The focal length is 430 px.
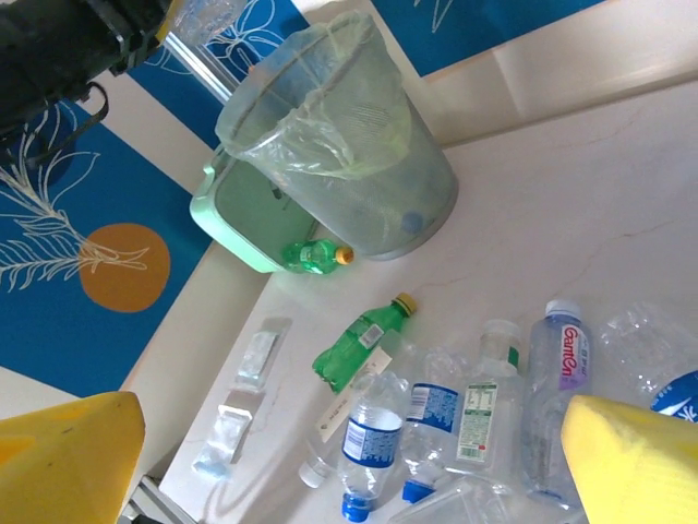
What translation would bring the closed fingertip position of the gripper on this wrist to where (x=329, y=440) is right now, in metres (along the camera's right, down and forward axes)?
(-0.020, 0.168, 0.389)

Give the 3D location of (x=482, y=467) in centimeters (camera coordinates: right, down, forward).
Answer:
(11.5, 17.3, 35.9)

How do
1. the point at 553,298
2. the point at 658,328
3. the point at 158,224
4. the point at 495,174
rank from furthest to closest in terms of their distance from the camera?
the point at 158,224 → the point at 495,174 → the point at 553,298 → the point at 658,328

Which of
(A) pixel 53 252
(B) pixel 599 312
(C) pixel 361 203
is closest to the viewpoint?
(B) pixel 599 312

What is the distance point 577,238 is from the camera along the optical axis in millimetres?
499

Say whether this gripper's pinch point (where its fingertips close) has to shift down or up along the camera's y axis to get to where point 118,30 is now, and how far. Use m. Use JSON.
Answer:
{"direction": "up", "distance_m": 0.181}

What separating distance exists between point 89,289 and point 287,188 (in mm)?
408

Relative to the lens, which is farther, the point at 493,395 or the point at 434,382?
the point at 434,382

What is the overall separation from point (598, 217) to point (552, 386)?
0.235m

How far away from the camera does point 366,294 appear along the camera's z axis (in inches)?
26.83

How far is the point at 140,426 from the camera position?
0.096 metres

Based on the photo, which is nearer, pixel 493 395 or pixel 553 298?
pixel 493 395

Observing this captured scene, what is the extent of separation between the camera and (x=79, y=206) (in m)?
0.724

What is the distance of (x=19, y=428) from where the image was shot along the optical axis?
74 mm

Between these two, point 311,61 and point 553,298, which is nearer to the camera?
point 553,298

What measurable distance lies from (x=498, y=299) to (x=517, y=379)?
134 mm

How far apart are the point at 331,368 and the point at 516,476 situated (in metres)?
0.252

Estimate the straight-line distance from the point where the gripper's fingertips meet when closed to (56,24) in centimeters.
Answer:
31.4

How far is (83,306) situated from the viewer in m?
0.722

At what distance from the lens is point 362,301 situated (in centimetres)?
67.6

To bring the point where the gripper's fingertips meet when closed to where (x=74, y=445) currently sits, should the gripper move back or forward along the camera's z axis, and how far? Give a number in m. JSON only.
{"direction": "back", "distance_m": 0.021}

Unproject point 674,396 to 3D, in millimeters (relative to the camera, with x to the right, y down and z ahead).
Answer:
(234, 96, 303)

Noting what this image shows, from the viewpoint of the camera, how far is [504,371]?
1.359ft

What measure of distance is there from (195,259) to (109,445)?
82.4cm

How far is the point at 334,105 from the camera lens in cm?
49.0

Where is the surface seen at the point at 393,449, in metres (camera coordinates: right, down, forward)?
(0.047, 0.191, 0.436)

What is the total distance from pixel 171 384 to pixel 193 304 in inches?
6.26
